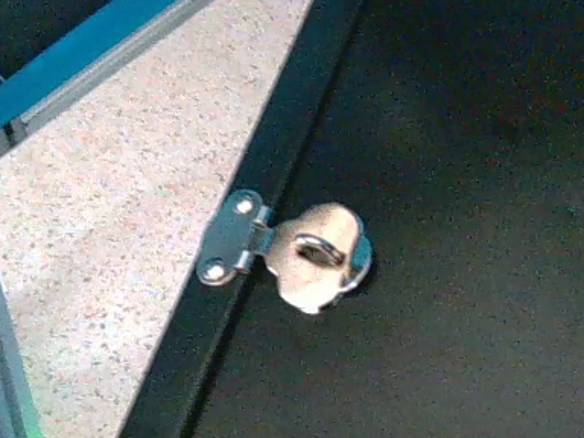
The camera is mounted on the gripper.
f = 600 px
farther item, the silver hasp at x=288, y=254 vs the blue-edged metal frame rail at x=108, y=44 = The blue-edged metal frame rail.
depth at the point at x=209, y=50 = 44.8 centimeters.
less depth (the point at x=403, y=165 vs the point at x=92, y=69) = The point at x=403, y=165.
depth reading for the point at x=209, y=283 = 12.8 centimeters.
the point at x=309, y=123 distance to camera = 14.1 centimeters.
